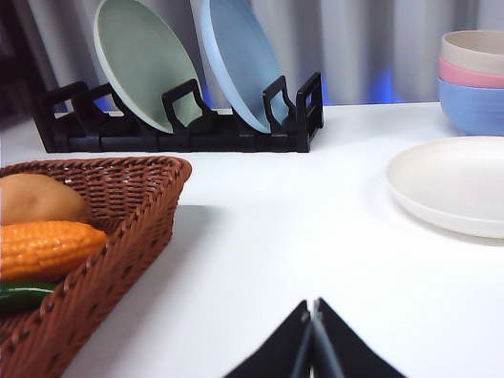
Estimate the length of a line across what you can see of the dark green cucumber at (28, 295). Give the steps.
Real size ≈ 1.9 cm
Endpoints: (28, 282), (28, 309)
Size in pixels = 309 - 282 = 27 px
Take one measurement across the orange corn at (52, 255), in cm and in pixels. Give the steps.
Real size ≈ 4.4 cm
Endpoints: (52, 221), (52, 280)
Size in pixels = 280 - 221 = 59 px
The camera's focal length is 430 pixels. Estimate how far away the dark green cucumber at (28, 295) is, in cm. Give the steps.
Distance from the camera = focal length · real size / size in pixels = 430 · 1.9 / 27 = 30.3 cm
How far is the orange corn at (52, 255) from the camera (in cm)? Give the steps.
Distance from the camera = focal length · real size / size in pixels = 430 · 4.4 / 59 = 32.1 cm
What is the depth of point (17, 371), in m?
0.20
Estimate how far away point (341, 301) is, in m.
0.32
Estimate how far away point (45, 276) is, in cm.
31.8
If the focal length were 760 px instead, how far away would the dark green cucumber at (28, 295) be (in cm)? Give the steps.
Distance from the camera = focal length · real size / size in pixels = 760 · 1.9 / 27 = 53.5 cm
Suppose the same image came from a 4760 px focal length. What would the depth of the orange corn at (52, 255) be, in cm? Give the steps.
Distance from the camera = focal length · real size / size in pixels = 4760 · 4.4 / 59 = 355.0 cm
